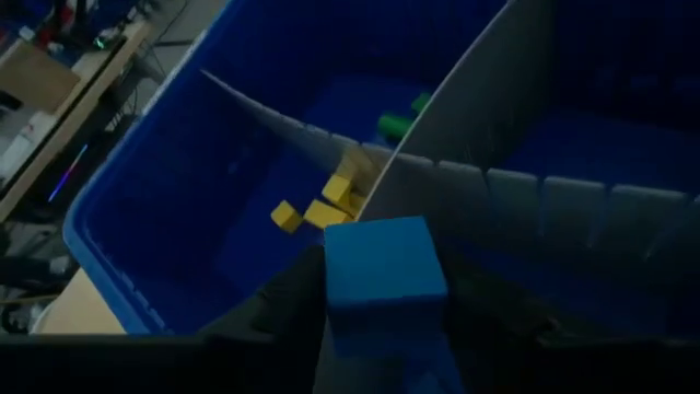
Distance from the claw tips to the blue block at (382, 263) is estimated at 1.5 cm.
